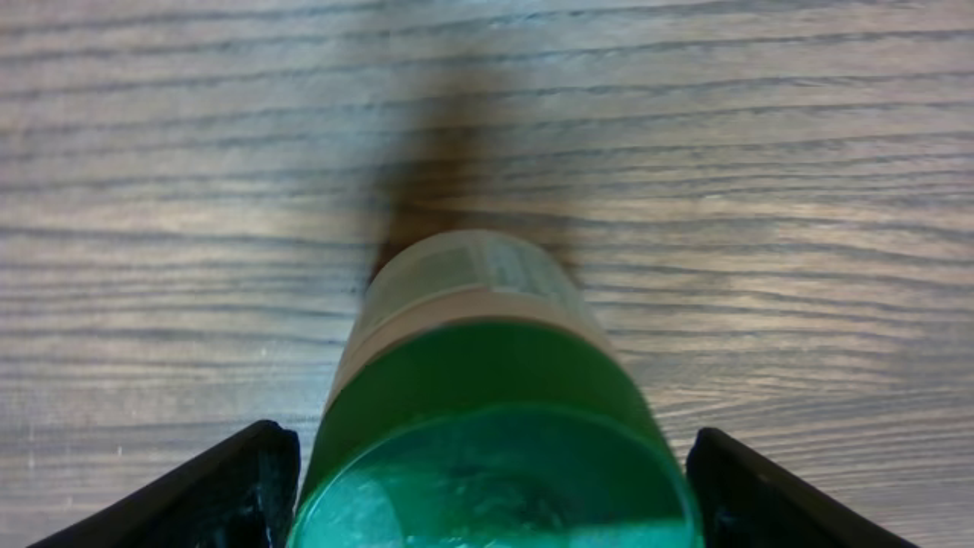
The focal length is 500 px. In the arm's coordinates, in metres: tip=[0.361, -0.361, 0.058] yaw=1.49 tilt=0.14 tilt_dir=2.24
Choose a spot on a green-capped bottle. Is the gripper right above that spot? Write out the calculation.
Green-capped bottle: pixel (480, 379)
Where the gripper would land: (483, 449)
Error right in the image ~ -0.001 m
Error up in the image ~ 0.023 m
Image right, in the arm's axes = (cos(yaw), sin(yaw)) = (cos(1.49), sin(1.49)) = (0.081, 0.997)
Image up, in the arm's axes = (-sin(yaw), cos(yaw)) = (-0.997, 0.081)
Move = error right * image right + error up * image up = -0.001 * (0.081, 0.997) + 0.023 * (-0.997, 0.081) = (-0.023, 0.001) m
New position = tip + move = (0.361, -0.361) + (-0.023, 0.001) = (0.338, -0.360) m
Length of the move = sqrt((-0.023)**2 + 0.001**2) = 0.023 m
Lined up (within 0.02 m)? 0.023 >= 0.02, so no
